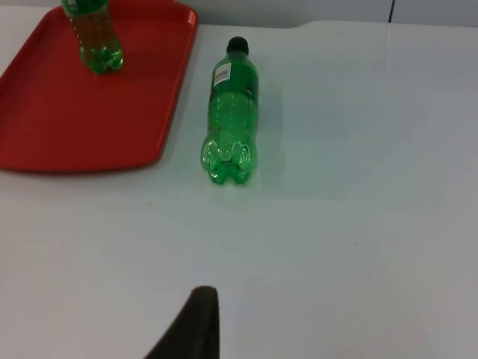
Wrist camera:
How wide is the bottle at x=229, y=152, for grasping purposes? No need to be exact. 6 cm
